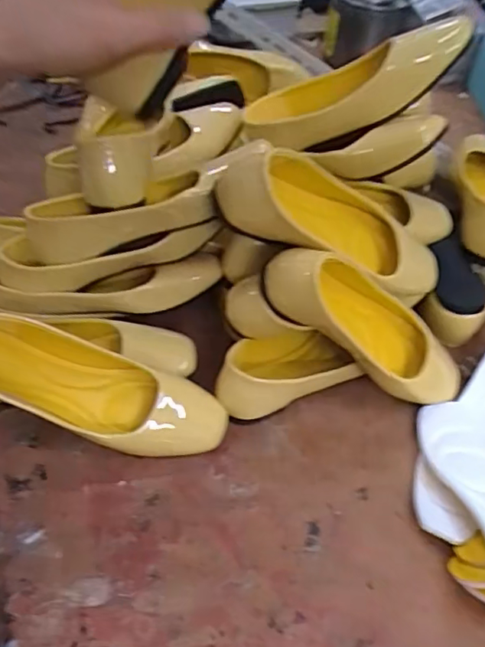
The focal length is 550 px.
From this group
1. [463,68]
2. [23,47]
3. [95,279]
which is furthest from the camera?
[463,68]

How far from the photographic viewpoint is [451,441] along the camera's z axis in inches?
20.21

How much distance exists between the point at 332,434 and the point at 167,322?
0.212 m

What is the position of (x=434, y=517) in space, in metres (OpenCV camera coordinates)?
(0.169, 0.170, 0.460)

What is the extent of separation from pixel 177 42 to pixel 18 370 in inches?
12.16

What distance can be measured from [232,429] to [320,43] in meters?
0.985

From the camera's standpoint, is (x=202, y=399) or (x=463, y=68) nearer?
(x=202, y=399)

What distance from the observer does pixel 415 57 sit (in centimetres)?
53.5

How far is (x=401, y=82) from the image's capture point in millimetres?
535

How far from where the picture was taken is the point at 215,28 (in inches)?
44.65

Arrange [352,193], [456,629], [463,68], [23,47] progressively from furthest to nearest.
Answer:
[463,68] → [352,193] → [456,629] → [23,47]

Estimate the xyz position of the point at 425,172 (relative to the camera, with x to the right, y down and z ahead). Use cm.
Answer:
(19.6, -15.9, 60.0)

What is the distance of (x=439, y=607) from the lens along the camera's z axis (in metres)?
0.421

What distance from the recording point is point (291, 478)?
503 mm

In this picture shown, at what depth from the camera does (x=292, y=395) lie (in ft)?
1.712

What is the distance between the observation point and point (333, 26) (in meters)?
1.169

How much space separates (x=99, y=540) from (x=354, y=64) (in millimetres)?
538

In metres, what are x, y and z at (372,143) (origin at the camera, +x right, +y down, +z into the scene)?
(0.125, -0.171, 0.547)

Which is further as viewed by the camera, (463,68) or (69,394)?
(463,68)

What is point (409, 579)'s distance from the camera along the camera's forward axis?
1.435ft

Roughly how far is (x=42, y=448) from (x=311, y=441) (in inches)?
10.17

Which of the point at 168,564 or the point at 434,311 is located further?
the point at 434,311

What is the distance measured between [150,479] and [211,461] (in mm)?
59
